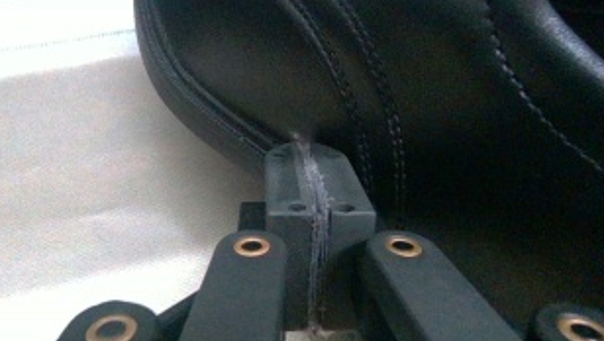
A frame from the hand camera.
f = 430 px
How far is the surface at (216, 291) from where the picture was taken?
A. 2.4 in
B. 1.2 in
A

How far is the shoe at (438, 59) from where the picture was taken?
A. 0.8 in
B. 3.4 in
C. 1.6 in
B

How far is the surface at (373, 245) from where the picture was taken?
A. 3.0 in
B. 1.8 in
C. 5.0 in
A

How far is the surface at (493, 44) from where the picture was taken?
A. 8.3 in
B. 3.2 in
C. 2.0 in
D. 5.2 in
B

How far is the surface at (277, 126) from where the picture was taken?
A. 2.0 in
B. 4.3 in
B

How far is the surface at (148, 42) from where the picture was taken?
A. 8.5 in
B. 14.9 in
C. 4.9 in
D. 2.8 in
C

